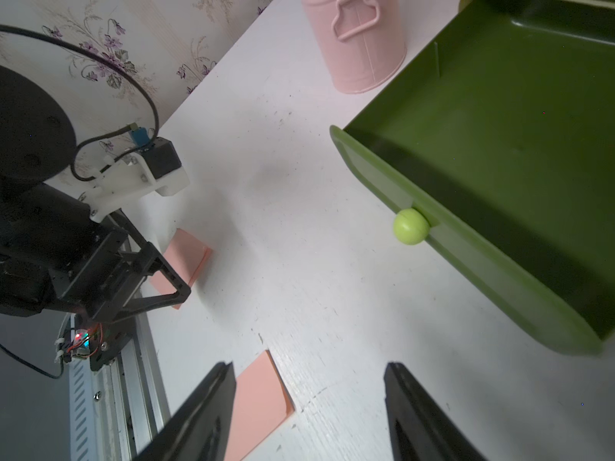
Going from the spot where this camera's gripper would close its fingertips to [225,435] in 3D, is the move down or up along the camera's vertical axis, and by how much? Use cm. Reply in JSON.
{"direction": "down", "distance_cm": 1.8}

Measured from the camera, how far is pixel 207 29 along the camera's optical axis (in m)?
0.529

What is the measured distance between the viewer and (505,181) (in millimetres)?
193

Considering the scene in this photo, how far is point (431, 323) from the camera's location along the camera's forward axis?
0.185 m

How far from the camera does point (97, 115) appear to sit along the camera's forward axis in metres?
0.500

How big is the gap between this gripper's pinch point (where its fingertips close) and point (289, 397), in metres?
0.136

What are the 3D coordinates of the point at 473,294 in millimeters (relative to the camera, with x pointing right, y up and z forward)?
(114, -41, 180)

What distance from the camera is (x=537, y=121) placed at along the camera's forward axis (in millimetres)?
197

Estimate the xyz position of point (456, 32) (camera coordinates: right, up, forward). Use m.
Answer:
(0.129, 0.160, 0.225)

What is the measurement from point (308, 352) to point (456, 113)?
231 millimetres

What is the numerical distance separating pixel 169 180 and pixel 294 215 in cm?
12.8

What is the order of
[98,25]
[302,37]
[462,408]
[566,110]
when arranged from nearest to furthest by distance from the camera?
[462,408] → [566,110] → [302,37] → [98,25]

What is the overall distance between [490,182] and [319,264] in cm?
14.8

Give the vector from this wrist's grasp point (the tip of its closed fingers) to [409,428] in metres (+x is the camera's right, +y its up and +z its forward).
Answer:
(0.032, -0.006, -0.016)

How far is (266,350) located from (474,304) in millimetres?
167

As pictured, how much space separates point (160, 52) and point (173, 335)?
20.04 inches

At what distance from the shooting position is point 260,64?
0.440 meters

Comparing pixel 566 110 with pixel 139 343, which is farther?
pixel 139 343

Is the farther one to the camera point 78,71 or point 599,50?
point 78,71

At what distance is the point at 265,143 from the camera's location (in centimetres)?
34.9

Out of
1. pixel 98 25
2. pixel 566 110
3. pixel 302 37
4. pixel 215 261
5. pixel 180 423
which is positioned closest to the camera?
pixel 180 423

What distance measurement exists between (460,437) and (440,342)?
0.128 meters

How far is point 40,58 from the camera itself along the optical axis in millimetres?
423

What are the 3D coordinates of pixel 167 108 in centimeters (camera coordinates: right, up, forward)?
(-30.6, 24.8, 56.0)

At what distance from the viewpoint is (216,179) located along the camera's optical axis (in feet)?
1.202

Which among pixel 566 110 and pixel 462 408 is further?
pixel 566 110

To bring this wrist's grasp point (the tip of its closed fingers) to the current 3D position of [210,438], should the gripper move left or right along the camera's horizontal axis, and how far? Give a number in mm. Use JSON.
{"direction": "left", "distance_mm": 30}
